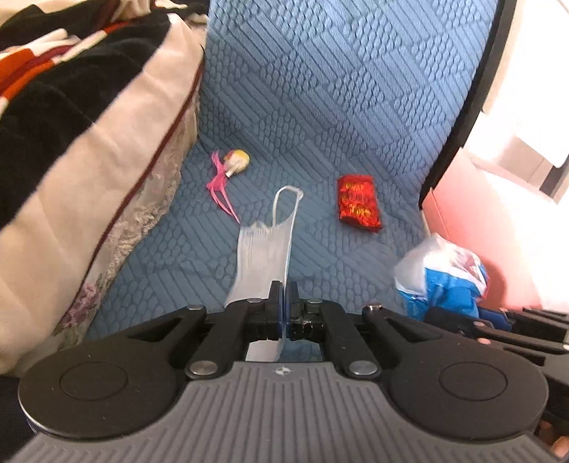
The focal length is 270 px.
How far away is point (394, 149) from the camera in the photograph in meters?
0.368

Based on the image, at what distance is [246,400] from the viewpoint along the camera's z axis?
0.050 m

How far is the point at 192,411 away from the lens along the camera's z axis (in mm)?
45

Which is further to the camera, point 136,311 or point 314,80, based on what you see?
point 314,80

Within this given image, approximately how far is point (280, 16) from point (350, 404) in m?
0.375

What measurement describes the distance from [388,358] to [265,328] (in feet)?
0.146

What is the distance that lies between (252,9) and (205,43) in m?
0.082

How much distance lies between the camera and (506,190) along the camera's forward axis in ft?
1.184

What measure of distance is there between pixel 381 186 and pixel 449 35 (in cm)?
25.8

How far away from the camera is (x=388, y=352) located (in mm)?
69

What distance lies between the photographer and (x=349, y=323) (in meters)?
0.084

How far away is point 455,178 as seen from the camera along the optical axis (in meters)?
0.336

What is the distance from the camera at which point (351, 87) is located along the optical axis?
320 millimetres

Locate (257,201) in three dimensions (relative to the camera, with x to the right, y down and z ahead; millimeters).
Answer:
(-33, -37, 336)

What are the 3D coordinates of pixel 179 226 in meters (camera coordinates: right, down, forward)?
(-0.113, -0.005, 0.279)

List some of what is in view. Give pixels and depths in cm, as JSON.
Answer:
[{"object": "red foil packet", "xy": [358, 205], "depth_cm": 36.1}, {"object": "blue quilted seat", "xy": [321, 106], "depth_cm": 34.9}, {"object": "pale blue pleated face mask", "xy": [264, 258], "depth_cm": 27.7}]

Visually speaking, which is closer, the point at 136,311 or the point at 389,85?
the point at 136,311

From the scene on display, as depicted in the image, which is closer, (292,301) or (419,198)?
(292,301)
